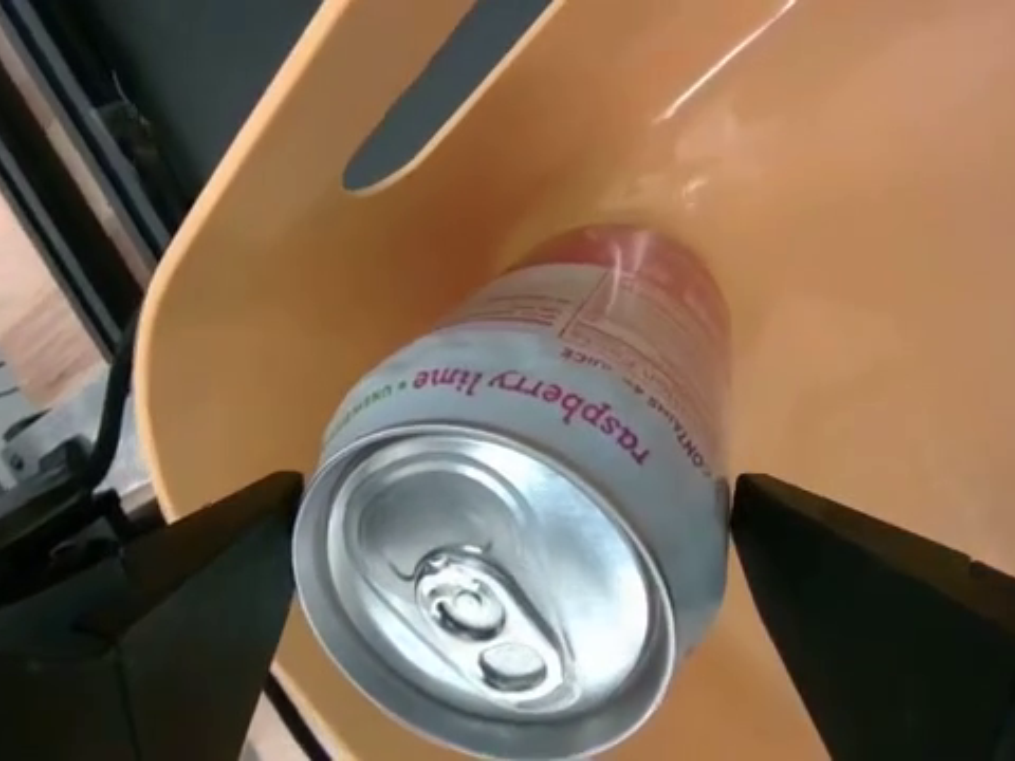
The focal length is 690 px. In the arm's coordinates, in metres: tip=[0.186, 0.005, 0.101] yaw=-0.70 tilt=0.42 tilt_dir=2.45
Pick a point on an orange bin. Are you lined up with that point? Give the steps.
Orange bin: at (868, 144)
Spot straight below the gripper: (518, 506)
Gap right in the picture ~ 0.049 m
Gap up in the picture ~ 0.053 m
Picture right, in the arm's axes = (cos(yaw), sin(yaw)) = (cos(-0.70), sin(-0.70)) = (0.765, -0.644)
Picture up, in the arm's axes = (-sin(yaw), cos(yaw)) = (0.644, 0.765)
Move = gap right * picture right + gap up * picture up = 0.049 * (0.765, -0.644) + 0.053 * (0.644, 0.765) = (0.072, 0.009) m
New position = tip + move = (0.186, 0.005) + (0.072, 0.009) = (0.258, 0.014) m
Length of the move = sqrt(0.072**2 + 0.009**2) = 0.073 m
Lined up (within 0.02 m)? 0.073 >= 0.02, so no
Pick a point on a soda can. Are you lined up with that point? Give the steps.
Soda can: at (512, 540)
Spot straight below the gripper: (518, 506)
Gap right in the picture ~ 0.005 m
Gap up in the picture ~ 0.005 m (measured parallel to the ground, though from here the point appears below the landing spot)
Picture right, in the arm's axes = (cos(yaw), sin(yaw)) = (cos(-0.70), sin(-0.70)) = (0.765, -0.644)
Picture up, in the arm's axes = (-sin(yaw), cos(yaw)) = (0.644, 0.765)
Move = gap right * picture right + gap up * picture up = 0.005 * (0.765, -0.644) + 0.005 * (0.644, 0.765) = (0.007, 0.001) m
New position = tip + move = (0.186, 0.005) + (0.007, 0.001) = (0.193, 0.006) m
Length of the move = sqrt(0.007**2 + 0.001**2) = 0.007 m
Lined up (within 0.02 m)? 0.007 < 0.02, so yes
